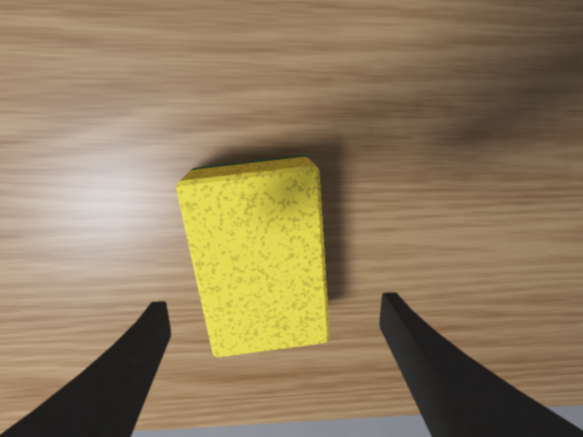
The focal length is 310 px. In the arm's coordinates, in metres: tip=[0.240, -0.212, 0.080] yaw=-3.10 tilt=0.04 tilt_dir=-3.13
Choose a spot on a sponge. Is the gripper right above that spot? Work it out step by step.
Sponge: at (258, 252)
Spot straight below the gripper: (268, 238)
Error right in the image ≈ -0.005 m
Error up in the image ≈ -0.008 m
Image right, in the arm's axes = (cos(yaw), sin(yaw)) = (cos(-3.10), sin(-3.10)) = (-0.999, -0.042)
Image up, in the arm's axes = (-sin(yaw), cos(yaw)) = (0.042, -0.999)
Move = error right × image right + error up × image up = -0.005 × (-0.999, -0.042) + (-0.008) × (0.042, -0.999) = (0.005, 0.008) m
Target = tip + move = (0.240, -0.212) + (0.005, 0.008) = (0.245, -0.204) m
Distance to move = √(0.005² + 0.008²) = 0.009 m
Lined up (within 0.02 m)? 0.009 < 0.02, so yes
